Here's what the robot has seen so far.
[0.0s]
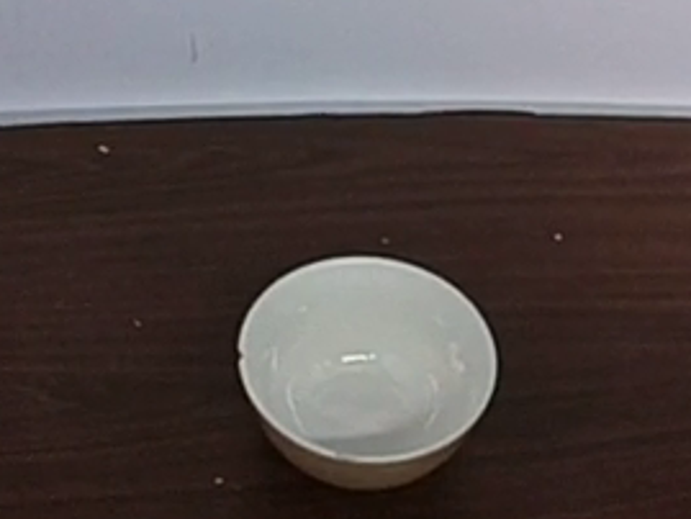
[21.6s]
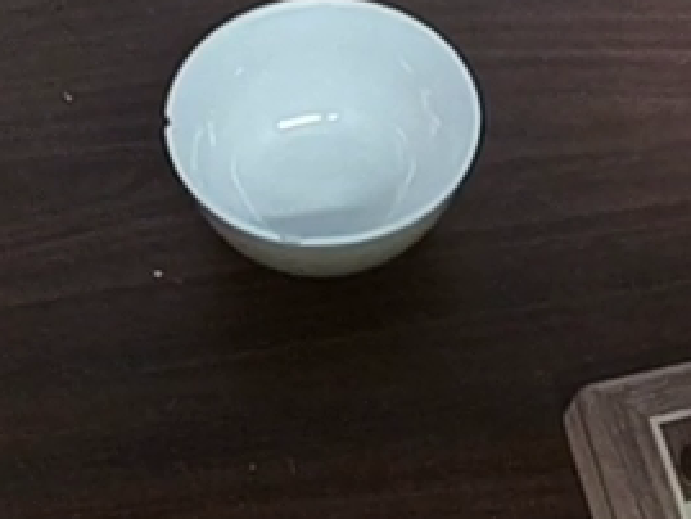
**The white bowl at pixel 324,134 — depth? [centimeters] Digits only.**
36.2

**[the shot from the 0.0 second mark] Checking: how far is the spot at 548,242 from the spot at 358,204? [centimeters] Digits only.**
12.4

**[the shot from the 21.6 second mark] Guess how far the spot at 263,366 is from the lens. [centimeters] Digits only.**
33.3

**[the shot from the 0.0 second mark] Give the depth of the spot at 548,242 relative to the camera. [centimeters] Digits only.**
53.8

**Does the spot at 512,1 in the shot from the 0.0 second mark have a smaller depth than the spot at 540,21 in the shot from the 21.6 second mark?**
No

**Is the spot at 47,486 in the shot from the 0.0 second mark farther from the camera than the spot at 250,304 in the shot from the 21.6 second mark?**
Yes

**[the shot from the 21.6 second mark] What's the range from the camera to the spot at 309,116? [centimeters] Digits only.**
36.1

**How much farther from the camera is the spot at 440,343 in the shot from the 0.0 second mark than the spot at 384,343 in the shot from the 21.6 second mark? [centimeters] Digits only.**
7.9

